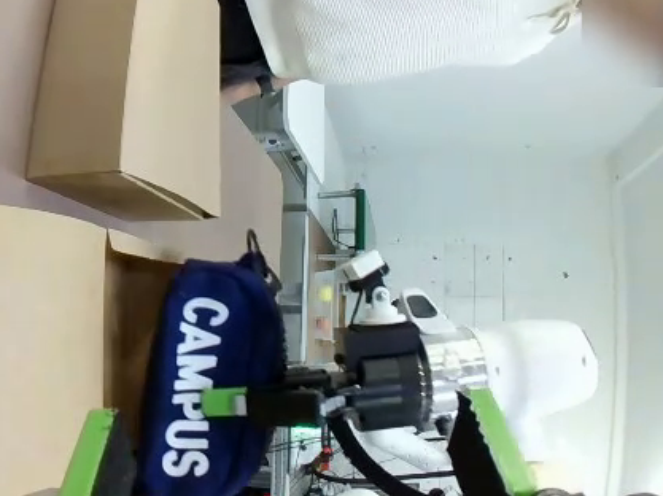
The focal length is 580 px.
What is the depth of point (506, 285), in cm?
335.9
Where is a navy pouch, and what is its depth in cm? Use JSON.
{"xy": [220, 337], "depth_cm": 46.2}
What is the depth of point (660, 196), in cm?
279.3
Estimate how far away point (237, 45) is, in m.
0.867
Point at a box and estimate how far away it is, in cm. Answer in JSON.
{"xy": [124, 137], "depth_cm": 40.1}
